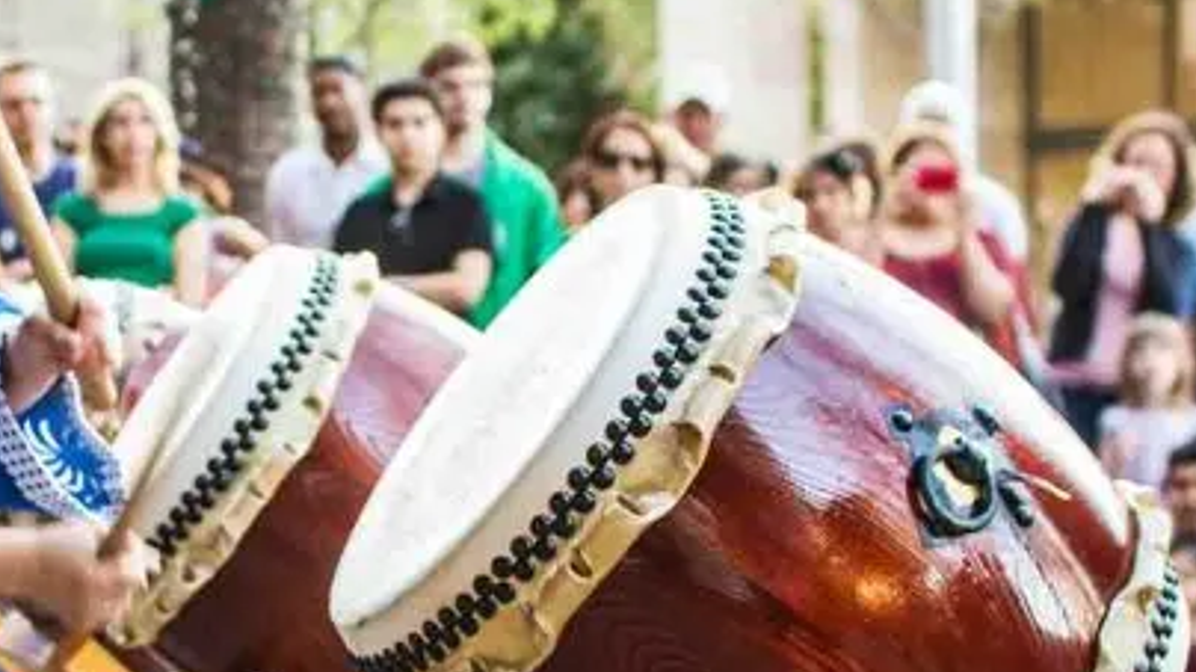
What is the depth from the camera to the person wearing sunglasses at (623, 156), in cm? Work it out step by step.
Opposite edges: (580, 184), (661, 142)
Physical size across the view ≈ 28.7 cm
Apparent size = √((661 - 580)² + (184 - 142)²) = 91 px
Focal length ≈ 3900 px
Distance = focal length × physical size / apparent size = 3900 × 28.7 / 91 = 1230.0 cm
